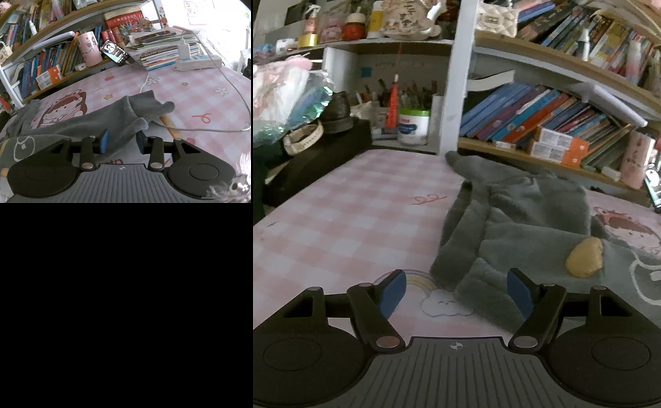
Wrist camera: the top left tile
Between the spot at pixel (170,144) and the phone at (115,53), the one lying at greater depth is the phone at (115,53).
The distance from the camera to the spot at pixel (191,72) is 29.5 cm.
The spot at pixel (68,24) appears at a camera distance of 47.9 cm.
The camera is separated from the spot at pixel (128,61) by 50.5 cm.
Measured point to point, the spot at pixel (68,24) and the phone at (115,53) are 32.9 cm apart.
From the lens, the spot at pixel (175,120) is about 18.5 cm away.
